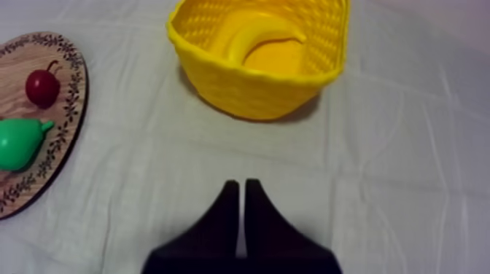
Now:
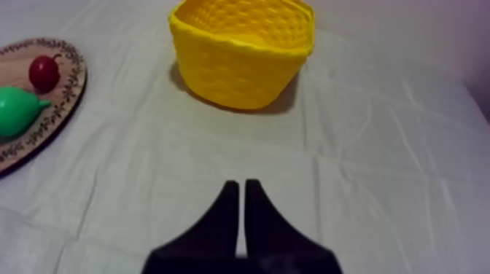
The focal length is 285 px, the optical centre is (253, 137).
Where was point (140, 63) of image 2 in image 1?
[145, 58]
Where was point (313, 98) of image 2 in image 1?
[339, 96]
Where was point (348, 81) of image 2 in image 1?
[380, 70]
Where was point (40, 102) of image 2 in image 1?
[42, 127]
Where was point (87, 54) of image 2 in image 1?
[86, 51]
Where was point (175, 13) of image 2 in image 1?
[173, 23]
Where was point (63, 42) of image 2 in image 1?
[60, 38]
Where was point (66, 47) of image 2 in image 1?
[64, 44]
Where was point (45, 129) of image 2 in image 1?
[52, 158]
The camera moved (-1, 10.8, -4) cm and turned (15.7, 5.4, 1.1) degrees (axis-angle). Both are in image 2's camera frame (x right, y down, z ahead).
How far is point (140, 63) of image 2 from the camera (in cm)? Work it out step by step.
In image 1: (145, 58)
Lens distortion: too large to triangulate
Depth ~ 39.9 cm
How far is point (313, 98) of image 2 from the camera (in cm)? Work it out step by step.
In image 1: (339, 96)
Lens distortion: small
Corrected for the turn = (339, 96) rotated by (-15.7, -5.4, -1.1) degrees = (310, 173)
Parallax in y = 173 - 98 = 75 px
Pixels from centre = 173 - 137 = 36 px
Depth = (focal length * move down - pixels from centre * move ahead) / parallax = (285 * 10.8 - 36 * (-4)) / 75 = (3078 - (-144)) / 75 = 3222 / 75 = 43.0 cm
